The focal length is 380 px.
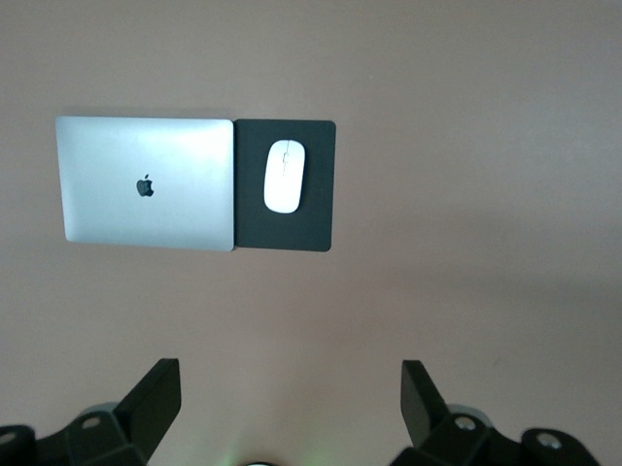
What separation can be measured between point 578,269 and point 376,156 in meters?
0.366

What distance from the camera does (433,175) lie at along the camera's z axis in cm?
58.4

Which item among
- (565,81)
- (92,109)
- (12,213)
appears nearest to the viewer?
(565,81)

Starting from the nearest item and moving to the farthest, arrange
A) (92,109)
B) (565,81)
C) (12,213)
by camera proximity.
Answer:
(565,81), (92,109), (12,213)

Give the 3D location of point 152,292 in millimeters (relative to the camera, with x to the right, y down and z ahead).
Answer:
(-287, 98, 664)

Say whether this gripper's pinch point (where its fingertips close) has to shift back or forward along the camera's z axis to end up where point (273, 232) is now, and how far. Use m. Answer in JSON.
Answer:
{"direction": "forward", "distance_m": 0.459}

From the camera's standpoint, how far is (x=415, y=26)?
54.7 centimetres

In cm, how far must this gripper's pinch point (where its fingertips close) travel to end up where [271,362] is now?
53.3

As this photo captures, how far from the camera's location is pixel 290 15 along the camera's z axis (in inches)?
22.06

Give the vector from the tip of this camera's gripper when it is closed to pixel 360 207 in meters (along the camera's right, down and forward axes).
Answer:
(0.084, -0.110, 0.439)

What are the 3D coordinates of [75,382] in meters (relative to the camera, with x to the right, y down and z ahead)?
(-0.457, 0.278, 0.715)

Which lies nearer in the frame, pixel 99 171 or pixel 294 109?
pixel 294 109

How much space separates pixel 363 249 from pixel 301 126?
0.220 m

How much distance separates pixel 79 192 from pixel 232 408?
0.469 metres

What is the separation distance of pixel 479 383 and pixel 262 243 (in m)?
0.441

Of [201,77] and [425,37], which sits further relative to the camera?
[201,77]

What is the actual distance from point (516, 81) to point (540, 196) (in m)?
0.177

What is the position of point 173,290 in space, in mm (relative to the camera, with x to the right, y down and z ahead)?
(-247, 94, 660)

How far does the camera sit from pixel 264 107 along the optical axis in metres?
0.588

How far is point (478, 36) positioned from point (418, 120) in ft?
0.470

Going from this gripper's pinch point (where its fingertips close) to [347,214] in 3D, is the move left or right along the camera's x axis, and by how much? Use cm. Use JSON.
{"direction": "right", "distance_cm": 6.4}

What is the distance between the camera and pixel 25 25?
600 millimetres

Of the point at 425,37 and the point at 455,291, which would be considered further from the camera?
the point at 455,291

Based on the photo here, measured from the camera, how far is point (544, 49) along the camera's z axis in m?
0.537

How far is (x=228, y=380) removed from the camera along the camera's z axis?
0.683 meters

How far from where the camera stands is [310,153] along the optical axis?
1.949 ft

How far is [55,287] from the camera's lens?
681mm
